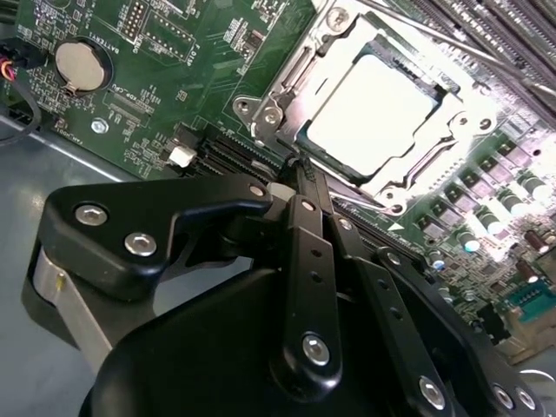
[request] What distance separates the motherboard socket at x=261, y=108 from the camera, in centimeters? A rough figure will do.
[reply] 15
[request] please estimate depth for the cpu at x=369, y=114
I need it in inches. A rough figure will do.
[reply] 6
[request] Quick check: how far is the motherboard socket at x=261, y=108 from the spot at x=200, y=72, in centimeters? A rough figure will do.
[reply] 3
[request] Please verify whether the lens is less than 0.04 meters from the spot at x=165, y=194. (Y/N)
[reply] N
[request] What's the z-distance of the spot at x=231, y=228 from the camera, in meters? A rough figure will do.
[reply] 0.11
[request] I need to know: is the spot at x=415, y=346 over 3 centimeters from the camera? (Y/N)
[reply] Y
